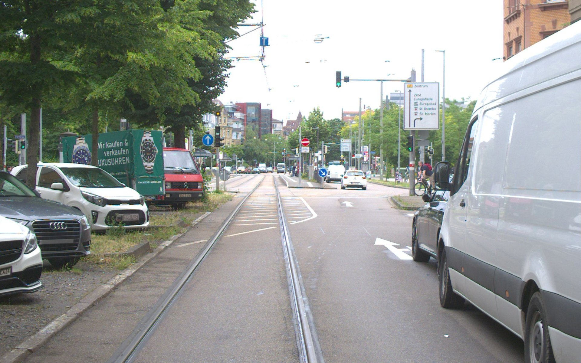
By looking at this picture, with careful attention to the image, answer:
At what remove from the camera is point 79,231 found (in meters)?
13.8

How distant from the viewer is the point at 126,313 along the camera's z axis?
10.6 metres

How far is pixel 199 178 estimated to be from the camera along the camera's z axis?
3156cm

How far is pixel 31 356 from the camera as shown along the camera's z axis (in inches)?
318

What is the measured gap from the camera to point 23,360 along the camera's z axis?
7.87m

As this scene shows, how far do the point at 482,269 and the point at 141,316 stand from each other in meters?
3.47

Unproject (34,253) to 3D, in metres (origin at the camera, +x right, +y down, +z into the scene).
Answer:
(-2.66, 0.79, 10.89)

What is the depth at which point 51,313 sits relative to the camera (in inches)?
404

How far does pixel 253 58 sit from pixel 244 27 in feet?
11.6

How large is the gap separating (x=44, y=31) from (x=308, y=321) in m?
8.61

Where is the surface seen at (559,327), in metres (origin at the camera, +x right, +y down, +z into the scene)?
(1.66, 0.91, 6.36)

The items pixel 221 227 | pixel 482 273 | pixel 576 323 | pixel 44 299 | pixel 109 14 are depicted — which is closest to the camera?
pixel 576 323

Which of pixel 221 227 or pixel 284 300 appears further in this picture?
pixel 221 227

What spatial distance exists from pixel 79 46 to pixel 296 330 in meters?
12.1

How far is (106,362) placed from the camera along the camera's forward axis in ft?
26.4

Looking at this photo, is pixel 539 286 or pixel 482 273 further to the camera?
pixel 482 273

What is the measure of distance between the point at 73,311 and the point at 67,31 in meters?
7.58

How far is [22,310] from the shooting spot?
10188mm

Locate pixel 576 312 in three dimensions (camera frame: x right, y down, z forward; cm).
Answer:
(166, 77, 599)

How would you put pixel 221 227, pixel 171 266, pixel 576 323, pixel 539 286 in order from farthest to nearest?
1. pixel 221 227
2. pixel 171 266
3. pixel 539 286
4. pixel 576 323

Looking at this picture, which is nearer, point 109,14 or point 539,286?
point 539,286

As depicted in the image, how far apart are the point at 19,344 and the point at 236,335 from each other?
73.5 inches

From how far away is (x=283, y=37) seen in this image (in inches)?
1419
